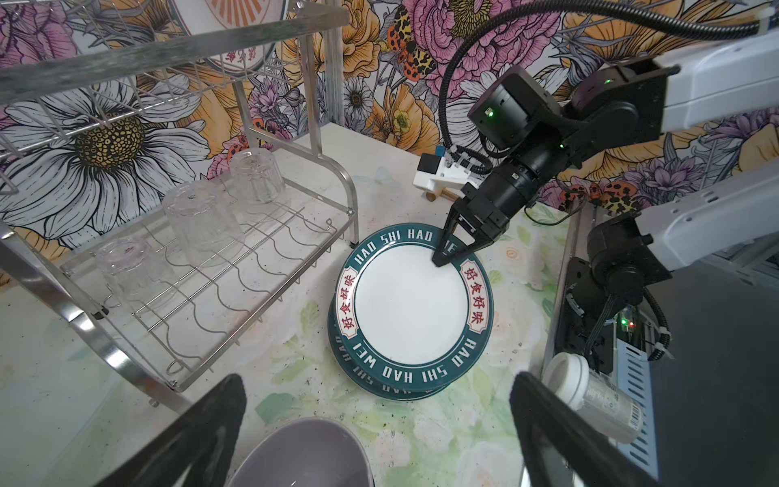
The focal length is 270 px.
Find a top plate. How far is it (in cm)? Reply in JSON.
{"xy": [412, 310], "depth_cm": 38.3}
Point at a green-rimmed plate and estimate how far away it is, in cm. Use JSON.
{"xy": [363, 379], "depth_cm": 33.3}
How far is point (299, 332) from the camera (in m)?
0.39
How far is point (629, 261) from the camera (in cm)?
35.0
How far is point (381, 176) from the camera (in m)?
0.68
